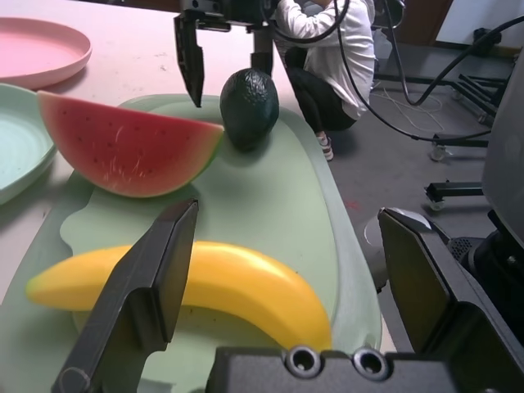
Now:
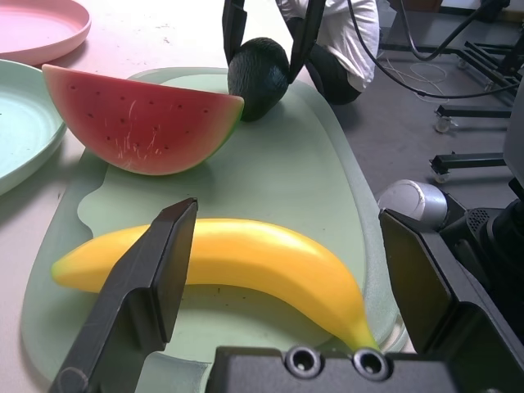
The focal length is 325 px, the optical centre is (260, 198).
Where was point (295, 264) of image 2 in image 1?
[262, 287]
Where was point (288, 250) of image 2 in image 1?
[256, 274]
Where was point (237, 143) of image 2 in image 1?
[223, 168]
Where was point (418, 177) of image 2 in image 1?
[413, 204]
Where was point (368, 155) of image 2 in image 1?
[364, 181]
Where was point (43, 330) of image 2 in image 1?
[13, 347]
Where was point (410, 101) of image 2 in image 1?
[406, 129]
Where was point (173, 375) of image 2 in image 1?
out of view
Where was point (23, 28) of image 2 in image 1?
[27, 53]
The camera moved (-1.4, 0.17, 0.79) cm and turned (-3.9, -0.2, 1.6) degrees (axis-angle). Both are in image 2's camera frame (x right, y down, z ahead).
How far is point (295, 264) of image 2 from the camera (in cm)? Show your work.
Match in image 1: (262, 287)
Lens distortion: small
Corrected for the turn = (262, 287) rotated by (3.9, 0.2, -1.6) degrees = (265, 264)
Disparity in x = 265 - 295 = -30 px
Pixels from centre = 265 - 260 = 5 px
Depth = (focal length * move right - pixels from centre * move ahead) / disparity = (325 * (-1.4) - 5 * 0.79) / (-30) = (-455 - 3.95) / (-30) = -458.95 / (-30) = 15.3 cm
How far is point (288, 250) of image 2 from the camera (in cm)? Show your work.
Match in image 1: (256, 274)
Lens distortion: small
Corrected for the turn = (256, 274) rotated by (3.9, 0.2, -1.6) degrees = (259, 251)
Disparity in x = 259 - 288 = -29 px
Pixels from centre = 259 - 260 = -1 px
Depth = (focal length * move right - pixels from centre * move ahead) / disparity = (325 * (-1.4) - (-1) * 0.79) / (-29) = (-455 - (-0.79)) / (-29) = -454.21 / (-29) = 15.7 cm
